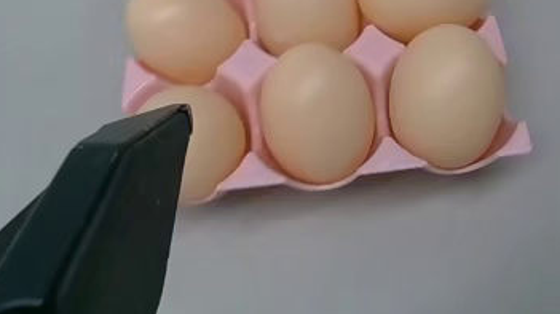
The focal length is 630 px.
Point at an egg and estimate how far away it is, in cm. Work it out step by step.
Pixel: (445, 93)
Endpoints: (447, 26), (447, 168)
Size in the image = 168 - 26 = 142 px
Physical size ≈ 4.8 cm
Depth = focal length · physical size / size in the image = 630 · 4.8 / 142 = 21.3 cm
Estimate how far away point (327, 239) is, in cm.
21.0
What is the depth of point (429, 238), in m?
0.208
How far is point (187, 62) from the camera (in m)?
0.223
